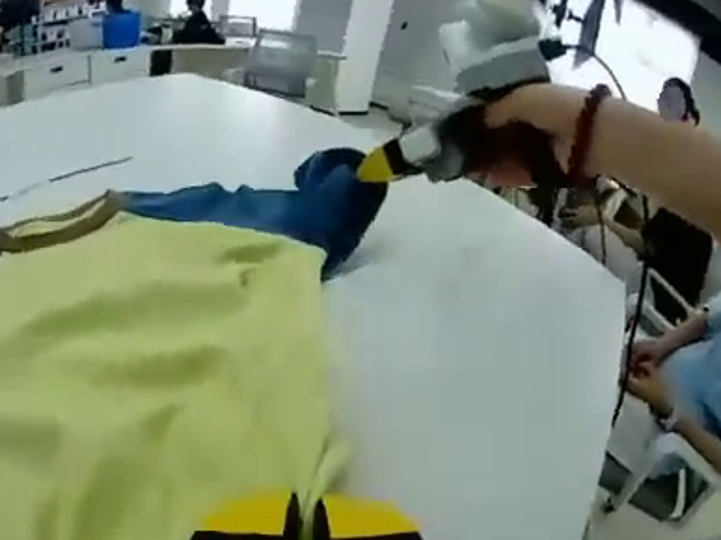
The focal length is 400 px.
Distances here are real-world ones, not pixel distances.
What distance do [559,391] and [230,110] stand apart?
26.88 inches

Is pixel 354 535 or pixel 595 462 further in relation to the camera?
pixel 595 462

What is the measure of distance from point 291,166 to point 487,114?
29.1 centimetres

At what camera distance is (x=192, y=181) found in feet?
1.26

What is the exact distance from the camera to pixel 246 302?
0.25 meters

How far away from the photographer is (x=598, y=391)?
0.29 meters

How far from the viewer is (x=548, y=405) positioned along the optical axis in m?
0.26

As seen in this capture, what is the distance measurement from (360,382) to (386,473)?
60mm

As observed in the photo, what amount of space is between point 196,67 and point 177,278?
3.43 m

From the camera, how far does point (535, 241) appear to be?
51.5 cm

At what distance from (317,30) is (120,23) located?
261.6 cm

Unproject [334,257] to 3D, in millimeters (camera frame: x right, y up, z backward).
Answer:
(-21, 10, -319)

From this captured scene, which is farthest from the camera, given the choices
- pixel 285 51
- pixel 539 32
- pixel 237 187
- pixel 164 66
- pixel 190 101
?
pixel 164 66

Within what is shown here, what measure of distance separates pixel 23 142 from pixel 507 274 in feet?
2.26

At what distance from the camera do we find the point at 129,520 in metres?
0.12

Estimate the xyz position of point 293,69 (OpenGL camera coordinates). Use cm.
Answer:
(-42.1, 144.7, -253.1)

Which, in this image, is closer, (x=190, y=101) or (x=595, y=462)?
(x=595, y=462)

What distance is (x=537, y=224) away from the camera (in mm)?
580

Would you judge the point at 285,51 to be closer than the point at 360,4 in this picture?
Yes

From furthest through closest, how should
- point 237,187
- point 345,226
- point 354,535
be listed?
point 237,187 → point 345,226 → point 354,535

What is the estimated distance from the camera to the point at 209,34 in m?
2.24

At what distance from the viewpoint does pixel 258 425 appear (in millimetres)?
172

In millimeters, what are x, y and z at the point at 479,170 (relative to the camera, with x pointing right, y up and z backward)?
(90, 76, -280)
